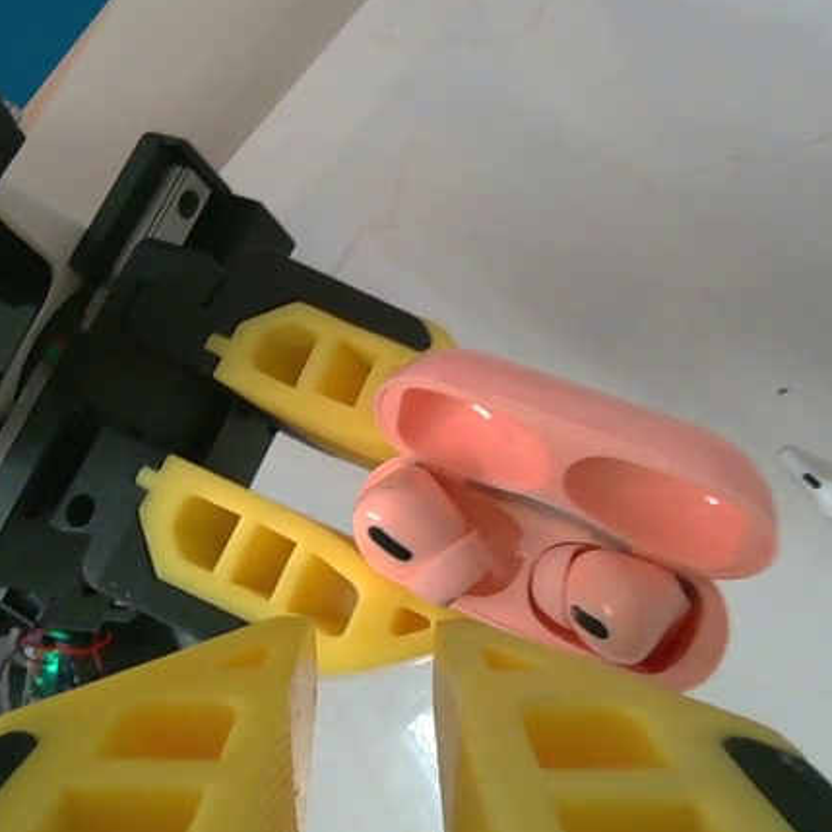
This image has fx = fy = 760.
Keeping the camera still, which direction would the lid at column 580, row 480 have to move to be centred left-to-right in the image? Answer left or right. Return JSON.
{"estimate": "left"}
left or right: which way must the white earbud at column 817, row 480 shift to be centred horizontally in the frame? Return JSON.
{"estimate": "left"}
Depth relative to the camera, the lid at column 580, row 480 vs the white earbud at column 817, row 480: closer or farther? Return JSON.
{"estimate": "closer"}
